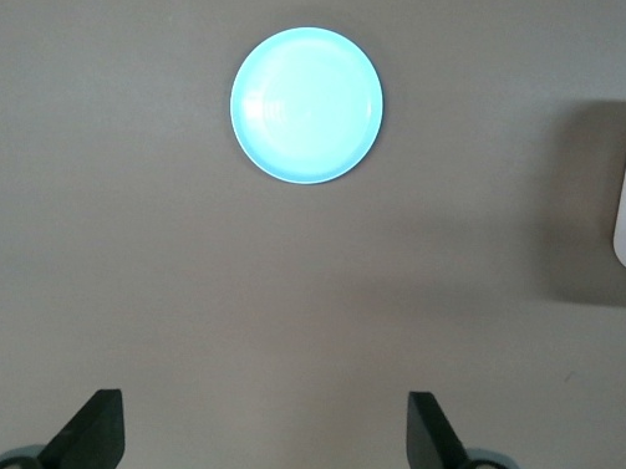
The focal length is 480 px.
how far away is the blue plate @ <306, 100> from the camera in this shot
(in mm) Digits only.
595
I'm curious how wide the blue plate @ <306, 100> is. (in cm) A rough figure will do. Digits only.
18
